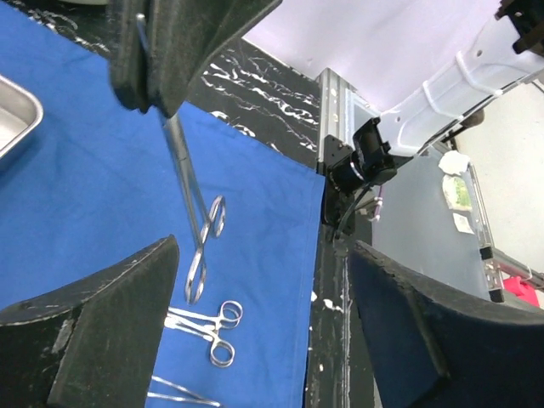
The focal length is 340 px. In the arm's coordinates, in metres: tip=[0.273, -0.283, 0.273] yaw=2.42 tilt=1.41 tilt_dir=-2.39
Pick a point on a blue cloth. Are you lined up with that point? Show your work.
Blue cloth: at (91, 195)
Where the gripper would land if it went straight down: (132, 327)
Gap right in the image ~ -0.072 m
Gap up in the image ~ 0.133 m
Image right, in the arm's axes = (cos(yaw), sin(yaw)) = (cos(2.42), sin(2.42)) = (-0.751, 0.661)
Image up, in the arm's axes = (-sin(yaw), cos(yaw)) = (-0.661, -0.751)
Move = gap right * image right + gap up * image up = -0.072 * (-0.751, 0.661) + 0.133 * (-0.661, -0.751) = (-0.034, -0.147) m
Goal = tip + move = (0.273, -0.283) + (-0.034, -0.147) = (0.239, -0.430) m
Length of the move = sqrt((-0.034)**2 + (-0.147)**2) = 0.151 m
Lined up (within 0.02 m)? 0.151 >= 0.02, so no
